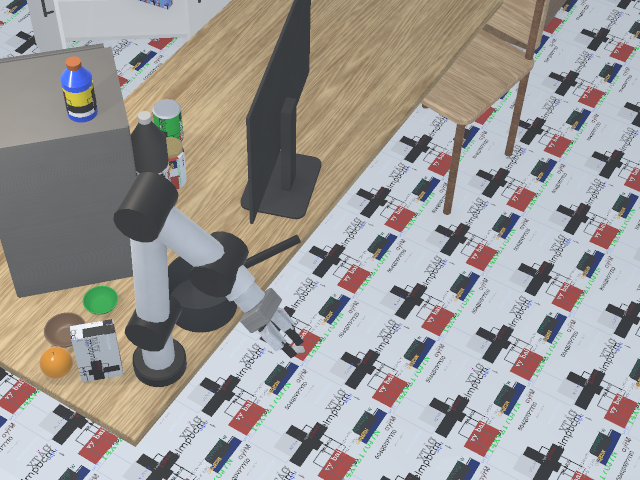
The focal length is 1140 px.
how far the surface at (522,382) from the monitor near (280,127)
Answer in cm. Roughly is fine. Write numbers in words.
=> One hundred twenty-eight centimetres.
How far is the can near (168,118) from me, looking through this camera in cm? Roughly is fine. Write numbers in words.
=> Two hundred ninety-three centimetres.
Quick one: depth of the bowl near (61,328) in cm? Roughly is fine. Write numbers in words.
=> Two hundred sixty-two centimetres.
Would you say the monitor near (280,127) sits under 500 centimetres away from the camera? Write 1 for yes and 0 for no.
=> 1
